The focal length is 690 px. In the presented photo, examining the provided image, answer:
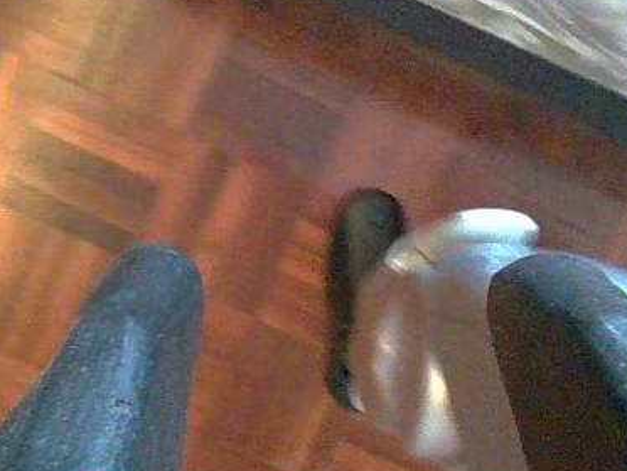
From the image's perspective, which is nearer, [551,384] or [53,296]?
[551,384]

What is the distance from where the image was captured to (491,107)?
0.636m

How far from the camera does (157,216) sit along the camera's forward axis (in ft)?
2.076

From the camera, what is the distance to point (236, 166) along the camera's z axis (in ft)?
2.076

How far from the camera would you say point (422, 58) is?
623mm

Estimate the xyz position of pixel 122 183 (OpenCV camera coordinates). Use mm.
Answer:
(-179, -48, 626)

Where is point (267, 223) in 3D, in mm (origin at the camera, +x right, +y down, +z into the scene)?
(-45, -11, 643)

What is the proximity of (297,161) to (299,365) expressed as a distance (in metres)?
0.200

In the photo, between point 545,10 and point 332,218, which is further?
point 332,218

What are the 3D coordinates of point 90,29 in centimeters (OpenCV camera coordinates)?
(-20.1, -18.4, 60.2)

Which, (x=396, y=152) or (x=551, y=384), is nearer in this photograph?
(x=551, y=384)

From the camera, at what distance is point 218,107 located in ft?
2.048

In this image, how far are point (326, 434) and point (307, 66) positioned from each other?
0.361m

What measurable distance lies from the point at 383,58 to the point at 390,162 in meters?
0.096

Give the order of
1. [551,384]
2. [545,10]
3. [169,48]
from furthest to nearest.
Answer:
1. [169,48]
2. [545,10]
3. [551,384]

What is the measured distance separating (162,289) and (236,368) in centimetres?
59.5

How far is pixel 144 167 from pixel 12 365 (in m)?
0.228

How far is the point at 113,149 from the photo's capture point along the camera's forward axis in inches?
24.44

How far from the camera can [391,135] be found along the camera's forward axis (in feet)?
2.089

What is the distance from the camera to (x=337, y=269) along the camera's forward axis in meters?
0.626

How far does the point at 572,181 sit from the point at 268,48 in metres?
0.314

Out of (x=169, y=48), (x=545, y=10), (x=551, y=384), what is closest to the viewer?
(x=551, y=384)

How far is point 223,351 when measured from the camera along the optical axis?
2.159 feet
